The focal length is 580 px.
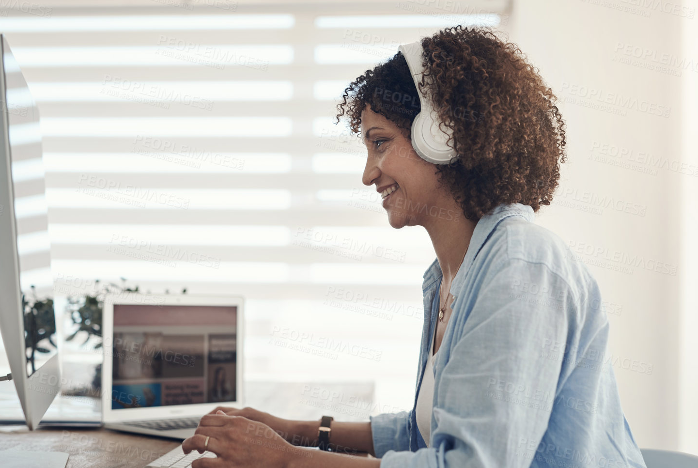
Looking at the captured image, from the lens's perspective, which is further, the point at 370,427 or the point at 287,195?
the point at 287,195

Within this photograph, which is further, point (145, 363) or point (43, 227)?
point (145, 363)

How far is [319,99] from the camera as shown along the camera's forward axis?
8.59 ft

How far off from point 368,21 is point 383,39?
0.10m

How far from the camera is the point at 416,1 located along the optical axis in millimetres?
2508

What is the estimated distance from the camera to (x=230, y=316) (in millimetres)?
1656

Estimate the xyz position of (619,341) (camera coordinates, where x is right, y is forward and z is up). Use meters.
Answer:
(1.11, 2.34, -0.44)

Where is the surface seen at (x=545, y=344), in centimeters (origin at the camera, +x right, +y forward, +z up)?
(29, 84, -16)

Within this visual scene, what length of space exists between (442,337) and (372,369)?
1.40m

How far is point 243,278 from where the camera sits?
2599 millimetres

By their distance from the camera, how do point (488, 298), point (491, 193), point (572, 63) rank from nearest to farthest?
point (488, 298), point (491, 193), point (572, 63)

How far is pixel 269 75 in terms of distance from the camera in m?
2.62

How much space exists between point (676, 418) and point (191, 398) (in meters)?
1.90

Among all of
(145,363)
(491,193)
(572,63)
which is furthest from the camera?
(572,63)

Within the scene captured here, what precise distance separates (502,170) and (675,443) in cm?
182

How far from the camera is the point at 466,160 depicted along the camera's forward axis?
3.53ft

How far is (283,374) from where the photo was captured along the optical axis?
2.56 meters

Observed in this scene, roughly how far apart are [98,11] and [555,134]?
7.46 feet

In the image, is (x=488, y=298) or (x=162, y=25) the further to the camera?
(x=162, y=25)

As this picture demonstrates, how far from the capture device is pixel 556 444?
35.3 inches

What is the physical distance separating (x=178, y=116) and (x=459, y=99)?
1.86 meters

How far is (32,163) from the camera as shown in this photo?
1.10m

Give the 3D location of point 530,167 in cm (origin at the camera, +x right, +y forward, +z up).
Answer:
(35, 112, 13)
